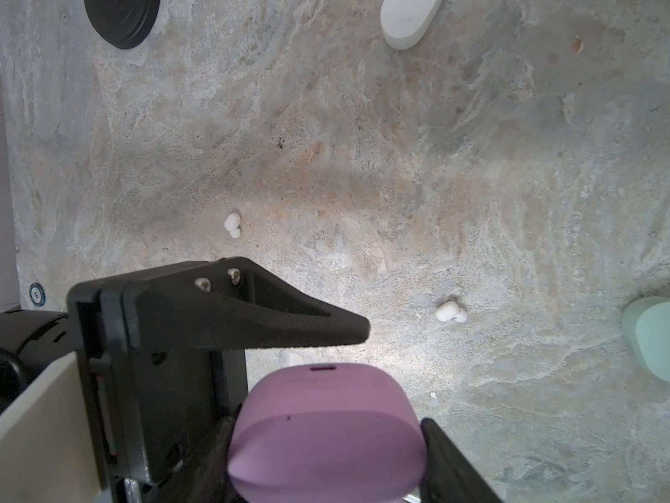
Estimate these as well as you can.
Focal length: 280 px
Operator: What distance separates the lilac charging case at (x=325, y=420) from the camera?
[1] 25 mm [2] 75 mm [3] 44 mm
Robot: [2]
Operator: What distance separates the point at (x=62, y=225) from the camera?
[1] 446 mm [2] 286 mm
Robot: [1]
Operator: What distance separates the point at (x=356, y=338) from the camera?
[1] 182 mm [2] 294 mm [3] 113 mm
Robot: [3]
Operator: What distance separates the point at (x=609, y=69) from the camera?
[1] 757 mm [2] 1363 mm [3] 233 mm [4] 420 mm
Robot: [3]
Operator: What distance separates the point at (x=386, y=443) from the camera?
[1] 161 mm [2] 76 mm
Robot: [2]
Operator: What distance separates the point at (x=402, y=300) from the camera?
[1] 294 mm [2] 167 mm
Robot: [1]
